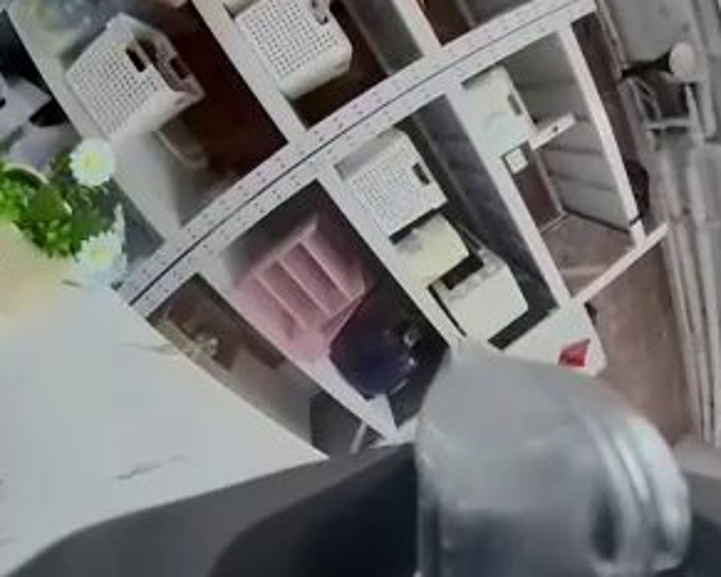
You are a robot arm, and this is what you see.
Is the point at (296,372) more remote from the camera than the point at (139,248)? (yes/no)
yes
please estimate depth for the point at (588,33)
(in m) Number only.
1.41
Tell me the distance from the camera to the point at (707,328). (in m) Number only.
2.03
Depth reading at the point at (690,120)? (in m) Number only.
1.19
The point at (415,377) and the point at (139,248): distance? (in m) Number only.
1.11
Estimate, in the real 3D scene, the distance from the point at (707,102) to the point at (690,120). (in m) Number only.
0.16
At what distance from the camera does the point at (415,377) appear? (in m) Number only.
1.56
